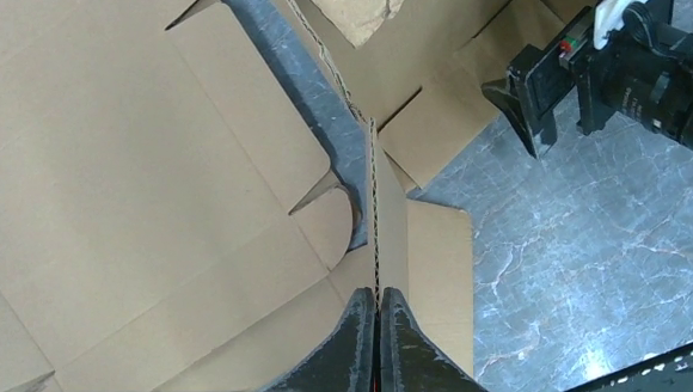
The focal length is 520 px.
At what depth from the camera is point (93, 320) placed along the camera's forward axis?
0.453 m

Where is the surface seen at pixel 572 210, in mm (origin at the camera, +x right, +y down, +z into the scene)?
(191, 12, 421)

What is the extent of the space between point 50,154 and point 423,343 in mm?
451

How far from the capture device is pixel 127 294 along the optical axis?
45.0 cm

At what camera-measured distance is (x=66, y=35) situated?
0.456m

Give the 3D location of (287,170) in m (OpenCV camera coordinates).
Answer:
(-0.047, -0.020, 0.430)

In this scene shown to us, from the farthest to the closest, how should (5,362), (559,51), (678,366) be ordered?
(5,362) > (678,366) > (559,51)

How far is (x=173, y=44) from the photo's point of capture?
0.441 metres

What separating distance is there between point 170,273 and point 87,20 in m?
0.219

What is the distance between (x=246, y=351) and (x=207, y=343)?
0.034 m

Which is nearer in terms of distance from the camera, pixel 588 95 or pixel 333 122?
pixel 588 95

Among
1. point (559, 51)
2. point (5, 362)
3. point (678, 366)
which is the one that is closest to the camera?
point (559, 51)

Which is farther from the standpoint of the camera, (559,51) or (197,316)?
(197,316)

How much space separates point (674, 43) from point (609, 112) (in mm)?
67

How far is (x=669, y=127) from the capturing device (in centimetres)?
28.9

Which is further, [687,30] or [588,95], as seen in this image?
[687,30]

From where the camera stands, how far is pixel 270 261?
0.436 meters

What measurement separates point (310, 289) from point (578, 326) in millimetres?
231

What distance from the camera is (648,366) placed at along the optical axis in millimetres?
413

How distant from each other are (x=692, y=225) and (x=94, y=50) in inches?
20.48

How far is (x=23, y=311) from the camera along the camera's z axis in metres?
0.458

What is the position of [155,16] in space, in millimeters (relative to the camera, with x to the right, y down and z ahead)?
(-154, -145, 443)

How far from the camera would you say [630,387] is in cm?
41.2
